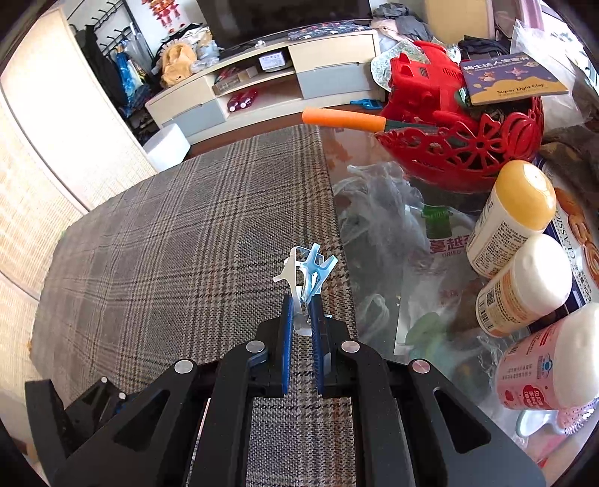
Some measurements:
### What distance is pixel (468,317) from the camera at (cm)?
20cm

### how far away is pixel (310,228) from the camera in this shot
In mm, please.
230mm

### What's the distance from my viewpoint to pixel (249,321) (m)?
0.19m

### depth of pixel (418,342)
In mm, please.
215mm

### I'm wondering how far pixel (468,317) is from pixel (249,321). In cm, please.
23cm

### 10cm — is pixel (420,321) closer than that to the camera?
No

